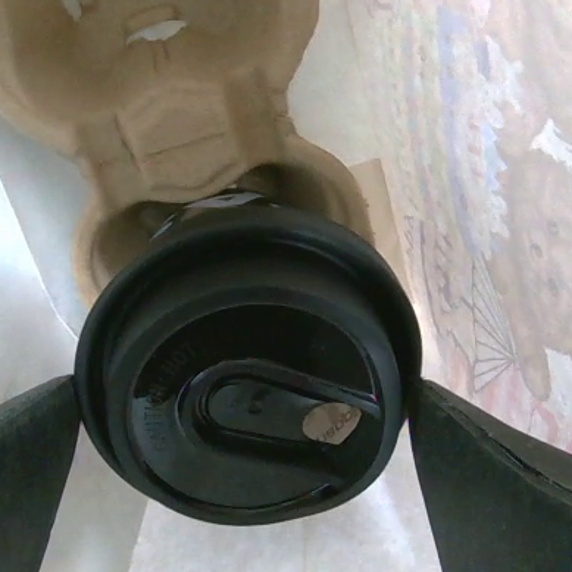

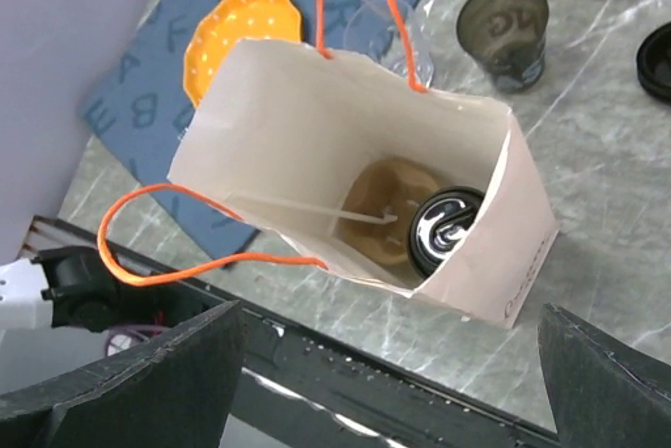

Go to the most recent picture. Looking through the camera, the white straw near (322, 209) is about fifty-three centimetres away.
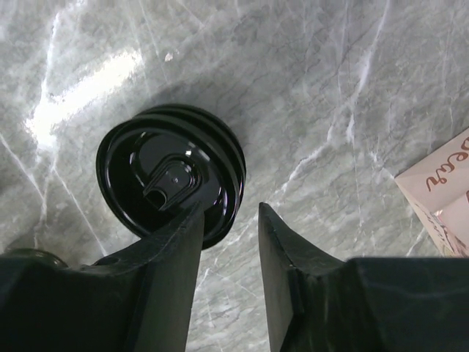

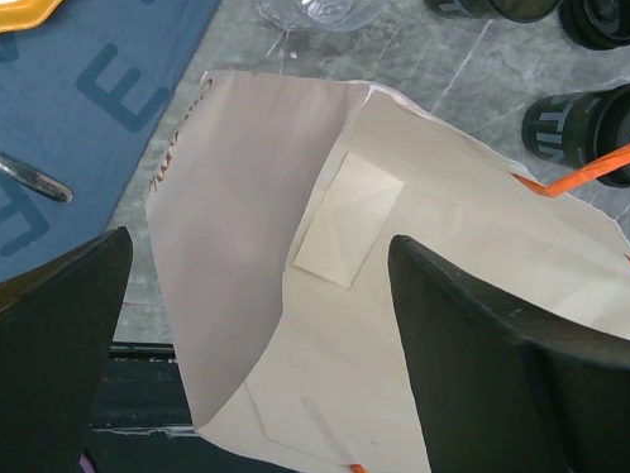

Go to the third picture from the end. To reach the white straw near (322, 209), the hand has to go left.
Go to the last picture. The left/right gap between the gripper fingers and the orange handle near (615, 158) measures ten centimetres right.
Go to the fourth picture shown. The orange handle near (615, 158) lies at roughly fourteen centimetres from the camera.
